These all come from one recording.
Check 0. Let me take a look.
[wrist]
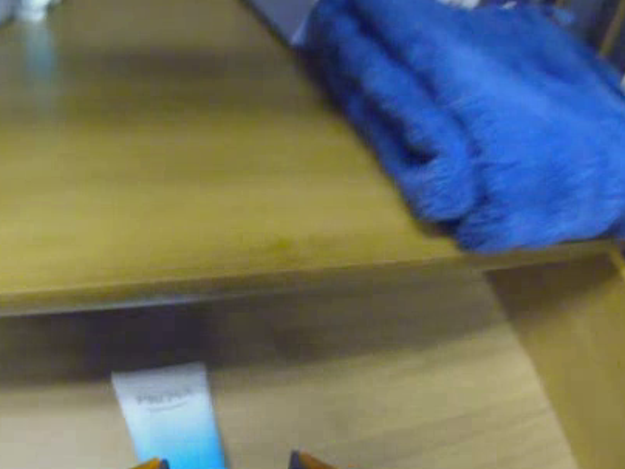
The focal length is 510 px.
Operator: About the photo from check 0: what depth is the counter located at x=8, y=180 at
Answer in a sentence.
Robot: The counter located at x=8, y=180 appears at a camera distance of 165 mm.
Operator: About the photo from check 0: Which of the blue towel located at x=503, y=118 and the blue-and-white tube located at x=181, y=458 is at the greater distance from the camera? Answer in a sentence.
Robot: Of the blue towel located at x=503, y=118 and the blue-and-white tube located at x=181, y=458, the more distant from the viewpoint is the blue-and-white tube.
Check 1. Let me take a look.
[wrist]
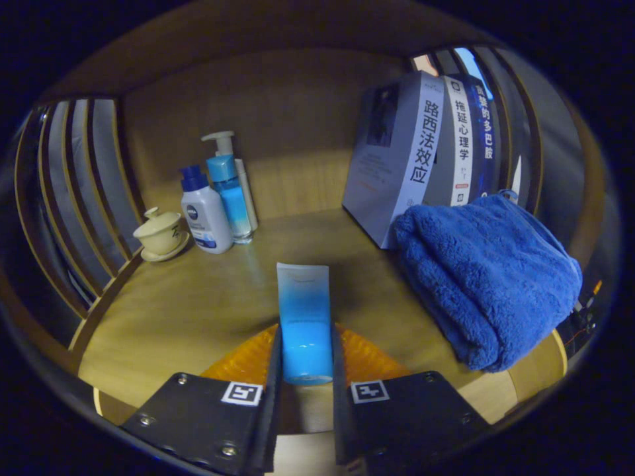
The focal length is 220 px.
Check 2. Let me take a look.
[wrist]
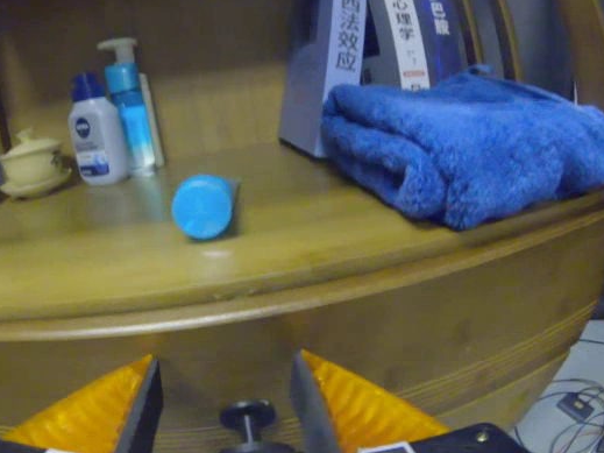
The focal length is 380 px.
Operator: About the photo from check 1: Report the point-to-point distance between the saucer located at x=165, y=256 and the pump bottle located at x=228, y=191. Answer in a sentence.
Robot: Between the saucer located at x=165, y=256 and the pump bottle located at x=228, y=191, the distance is 142 mm.
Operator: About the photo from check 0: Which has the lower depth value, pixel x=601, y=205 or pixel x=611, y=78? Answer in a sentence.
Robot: When pixel x=601, y=205 and pixel x=611, y=78 are compared by distance to the camera, the closer is pixel x=601, y=205.
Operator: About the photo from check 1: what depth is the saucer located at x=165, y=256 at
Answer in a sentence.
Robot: From where the picture was taken, the saucer located at x=165, y=256 is about 253 mm away.
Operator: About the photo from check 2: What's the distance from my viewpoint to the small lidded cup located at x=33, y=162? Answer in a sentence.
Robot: Measured from the camera, the small lidded cup located at x=33, y=162 is 320 mm away.
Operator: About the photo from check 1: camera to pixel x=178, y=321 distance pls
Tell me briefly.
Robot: In camera coordinates, pixel x=178, y=321 has a depth of 164 mm.
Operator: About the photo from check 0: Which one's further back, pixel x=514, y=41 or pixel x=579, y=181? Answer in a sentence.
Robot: Of pixel x=514, y=41 and pixel x=579, y=181, the one with the larger depth is pixel x=514, y=41.
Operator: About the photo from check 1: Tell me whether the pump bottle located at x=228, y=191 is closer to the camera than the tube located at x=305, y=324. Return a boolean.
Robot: False
